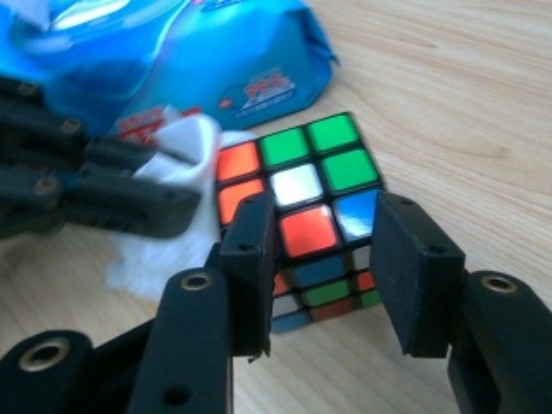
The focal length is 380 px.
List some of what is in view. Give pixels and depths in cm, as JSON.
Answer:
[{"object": "cube", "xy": [302, 202], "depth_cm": 10.4}]

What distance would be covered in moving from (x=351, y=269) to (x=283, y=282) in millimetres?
20

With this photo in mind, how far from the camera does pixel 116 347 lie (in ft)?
0.21

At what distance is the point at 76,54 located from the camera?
180mm

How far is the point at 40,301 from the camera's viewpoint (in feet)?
0.63

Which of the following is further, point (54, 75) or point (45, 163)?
point (54, 75)

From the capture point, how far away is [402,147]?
19.5 centimetres

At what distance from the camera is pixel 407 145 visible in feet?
0.64

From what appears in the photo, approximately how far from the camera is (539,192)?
0.537 feet

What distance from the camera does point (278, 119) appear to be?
0.23m

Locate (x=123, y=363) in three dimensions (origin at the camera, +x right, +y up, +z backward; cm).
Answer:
(-2.6, -2.6, -6.3)

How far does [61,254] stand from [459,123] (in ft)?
0.74

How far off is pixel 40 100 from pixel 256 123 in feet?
0.37

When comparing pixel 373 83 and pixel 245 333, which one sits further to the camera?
pixel 373 83

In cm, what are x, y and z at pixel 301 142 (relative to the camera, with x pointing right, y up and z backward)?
(0.8, 2.1, -12.1)

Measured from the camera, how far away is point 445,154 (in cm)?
18.6

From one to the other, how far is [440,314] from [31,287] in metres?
0.20

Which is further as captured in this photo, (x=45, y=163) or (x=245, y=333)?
(x=45, y=163)
